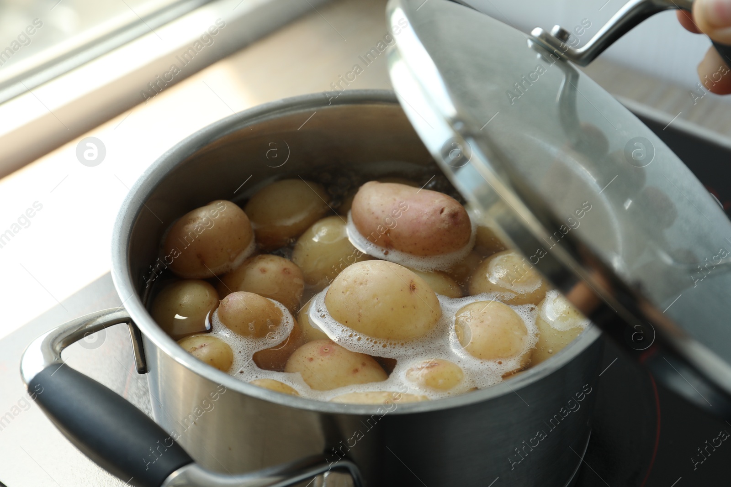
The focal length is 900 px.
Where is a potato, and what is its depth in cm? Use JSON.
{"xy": [410, 219], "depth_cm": 47.0}
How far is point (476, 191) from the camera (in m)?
0.325
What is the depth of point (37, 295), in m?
0.540
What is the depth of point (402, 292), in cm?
42.8
